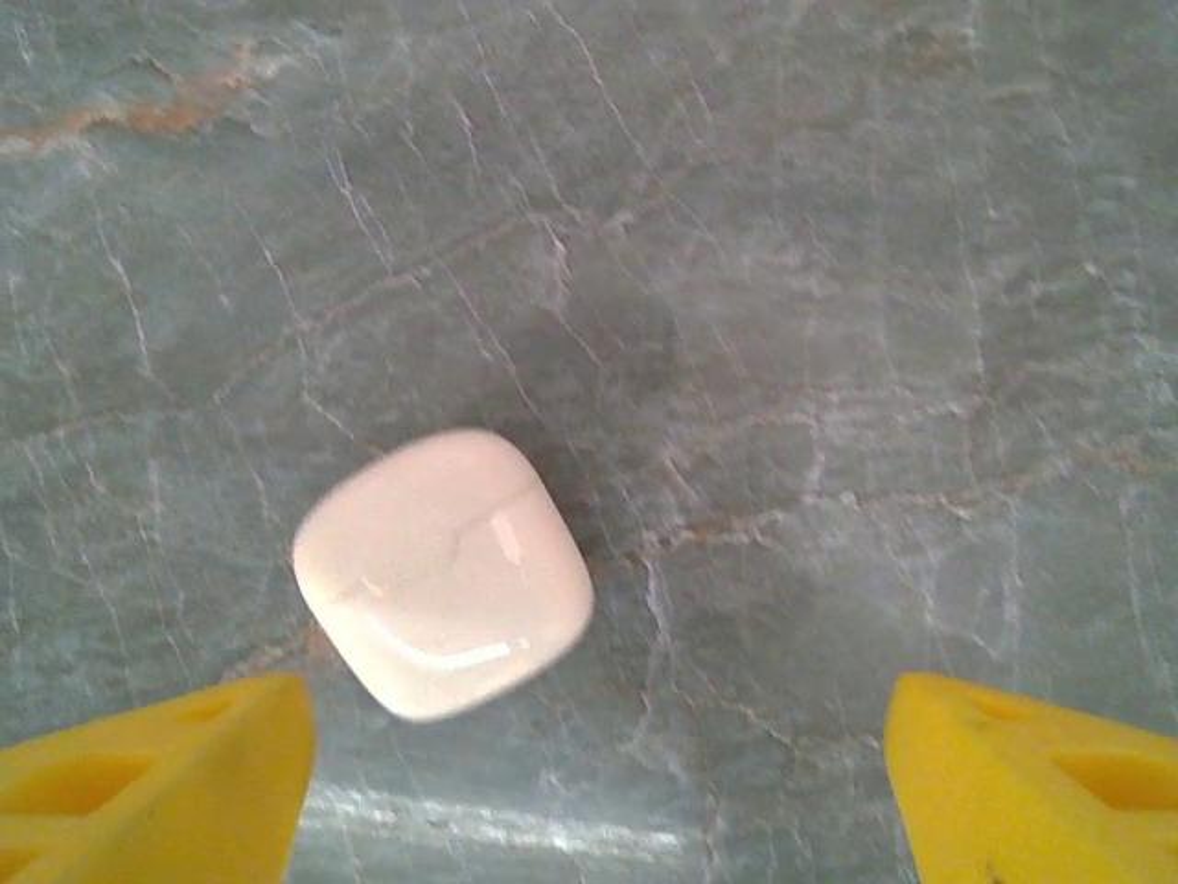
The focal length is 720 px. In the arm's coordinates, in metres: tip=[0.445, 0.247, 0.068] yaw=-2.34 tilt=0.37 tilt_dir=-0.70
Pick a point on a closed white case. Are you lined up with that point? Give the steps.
Closed white case: at (444, 571)
Going straight down, the gripper lands at: (605, 598)
Error right in the picture ~ -0.027 m
Error up in the picture ~ 0.010 m
Picture right, in the arm's axes = (cos(yaw), sin(yaw)) = (cos(-2.34), sin(-2.34)) = (-0.696, -0.718)
Picture up, in the arm's axes = (-sin(yaw), cos(yaw)) = (0.718, -0.696)
Move = error right * picture right + error up * picture up = -0.027 * (-0.696, -0.718) + 0.010 * (0.718, -0.696) = (0.026, 0.012) m
Goal = tip + move = (0.445, 0.247) + (0.026, 0.012) = (0.471, 0.259) m
Distance to move = sqrt(0.026**2 + 0.012**2) = 0.029 m
Lined up (within 0.02 m)? 0.029 >= 0.02, so no
